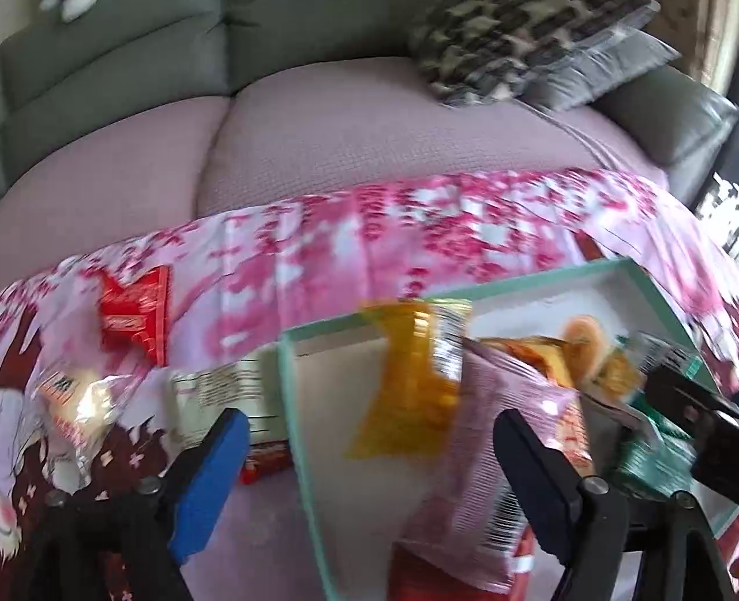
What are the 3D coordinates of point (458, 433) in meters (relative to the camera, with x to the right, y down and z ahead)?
(0.037, 0.054, 0.135)

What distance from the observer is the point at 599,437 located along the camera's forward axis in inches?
7.13

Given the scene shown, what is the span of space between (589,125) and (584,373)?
499 mm

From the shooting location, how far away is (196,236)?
0.309 m

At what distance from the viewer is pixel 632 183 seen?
37.0 centimetres

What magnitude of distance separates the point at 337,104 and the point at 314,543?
0.534 meters

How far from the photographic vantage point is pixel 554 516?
0.204 ft

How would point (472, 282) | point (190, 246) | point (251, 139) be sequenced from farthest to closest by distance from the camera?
point (251, 139), point (190, 246), point (472, 282)

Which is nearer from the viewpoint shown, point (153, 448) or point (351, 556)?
point (351, 556)

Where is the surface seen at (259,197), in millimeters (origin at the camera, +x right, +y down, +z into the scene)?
(-124, -117, 375)

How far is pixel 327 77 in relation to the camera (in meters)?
0.581

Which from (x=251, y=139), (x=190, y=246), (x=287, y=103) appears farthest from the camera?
(x=287, y=103)

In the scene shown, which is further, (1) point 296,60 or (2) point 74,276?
(1) point 296,60

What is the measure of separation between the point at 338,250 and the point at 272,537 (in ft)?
0.700

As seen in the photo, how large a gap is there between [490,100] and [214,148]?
0.447 m

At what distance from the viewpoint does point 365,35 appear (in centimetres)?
66.1

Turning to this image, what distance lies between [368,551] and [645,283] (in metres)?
0.289

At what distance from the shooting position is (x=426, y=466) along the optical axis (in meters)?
0.181

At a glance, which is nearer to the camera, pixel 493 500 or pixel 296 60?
pixel 493 500

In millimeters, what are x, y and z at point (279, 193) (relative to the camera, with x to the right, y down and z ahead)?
(-99, -120, 373)

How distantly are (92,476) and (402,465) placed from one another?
0.715 feet

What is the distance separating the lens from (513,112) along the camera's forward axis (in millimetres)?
448

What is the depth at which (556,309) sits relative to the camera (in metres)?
0.246
